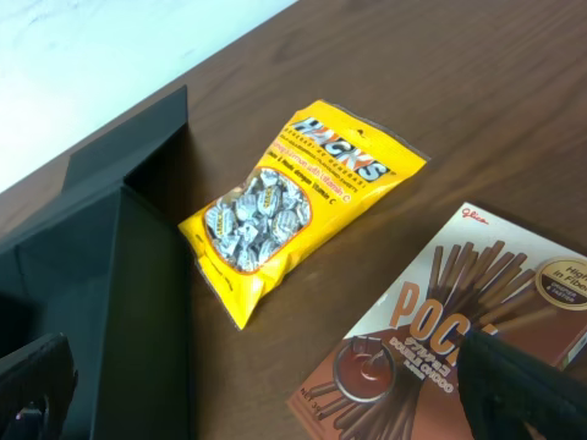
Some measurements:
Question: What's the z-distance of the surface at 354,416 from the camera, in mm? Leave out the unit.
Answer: 192

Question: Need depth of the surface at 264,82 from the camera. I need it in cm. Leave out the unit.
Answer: 41.9

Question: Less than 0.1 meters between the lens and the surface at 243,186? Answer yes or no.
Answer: no

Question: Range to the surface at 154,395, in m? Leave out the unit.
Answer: 0.226

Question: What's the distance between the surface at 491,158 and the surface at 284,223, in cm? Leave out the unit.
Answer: 13.8

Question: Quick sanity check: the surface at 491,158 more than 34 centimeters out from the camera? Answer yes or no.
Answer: no

